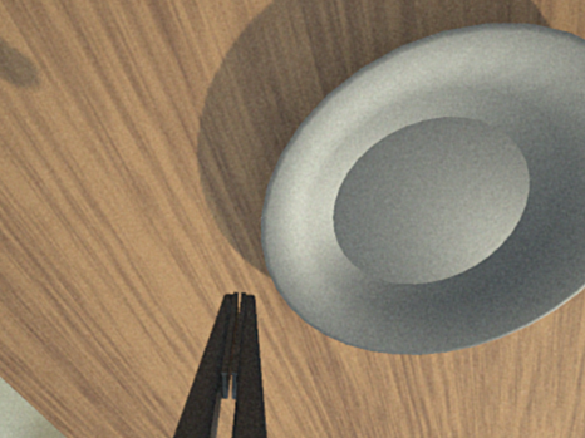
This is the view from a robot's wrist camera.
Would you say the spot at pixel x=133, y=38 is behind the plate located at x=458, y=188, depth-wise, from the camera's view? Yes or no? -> no
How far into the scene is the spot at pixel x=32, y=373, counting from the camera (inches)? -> 9.9
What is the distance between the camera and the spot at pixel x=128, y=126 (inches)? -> 6.2
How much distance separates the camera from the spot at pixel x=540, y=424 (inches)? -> 12.7
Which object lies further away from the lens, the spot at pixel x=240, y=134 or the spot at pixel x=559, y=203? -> spot at pixel x=559, y=203
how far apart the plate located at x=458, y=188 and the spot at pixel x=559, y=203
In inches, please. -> 2.1
